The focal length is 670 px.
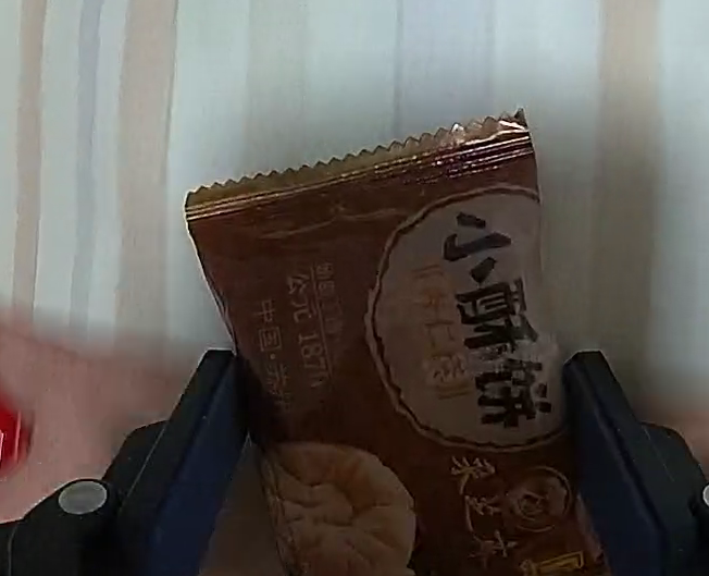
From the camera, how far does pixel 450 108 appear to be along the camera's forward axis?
0.12 metres

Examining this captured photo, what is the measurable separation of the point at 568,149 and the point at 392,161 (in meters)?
0.04

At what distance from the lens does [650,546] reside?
0.08m

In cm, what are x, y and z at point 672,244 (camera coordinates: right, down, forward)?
(5.6, -0.7, 11.0)

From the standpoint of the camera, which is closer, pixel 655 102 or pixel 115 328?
pixel 655 102

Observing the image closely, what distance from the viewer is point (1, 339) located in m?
0.16

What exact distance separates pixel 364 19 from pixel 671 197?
67 millimetres

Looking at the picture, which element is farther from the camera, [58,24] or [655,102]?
[58,24]

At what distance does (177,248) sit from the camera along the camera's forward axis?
14.1cm

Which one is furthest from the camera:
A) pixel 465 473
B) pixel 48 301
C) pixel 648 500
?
pixel 48 301

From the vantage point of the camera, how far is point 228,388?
115mm

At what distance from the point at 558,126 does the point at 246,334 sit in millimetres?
66

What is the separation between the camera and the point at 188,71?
0.448 ft

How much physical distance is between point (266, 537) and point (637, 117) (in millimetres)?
119

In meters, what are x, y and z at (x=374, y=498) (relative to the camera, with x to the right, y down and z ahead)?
(0.003, 0.038, 0.117)

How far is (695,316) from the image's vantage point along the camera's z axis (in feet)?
0.36

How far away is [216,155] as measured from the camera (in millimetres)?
136

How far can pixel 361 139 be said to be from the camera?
12.5 centimetres

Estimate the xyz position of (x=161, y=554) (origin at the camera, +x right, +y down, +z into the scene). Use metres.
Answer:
(-0.027, 0.037, 0.085)

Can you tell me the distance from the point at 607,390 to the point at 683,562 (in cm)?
3.6

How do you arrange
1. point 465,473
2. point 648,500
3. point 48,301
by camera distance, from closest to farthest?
1. point 648,500
2. point 465,473
3. point 48,301

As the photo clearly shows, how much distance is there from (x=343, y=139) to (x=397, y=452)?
0.06 m
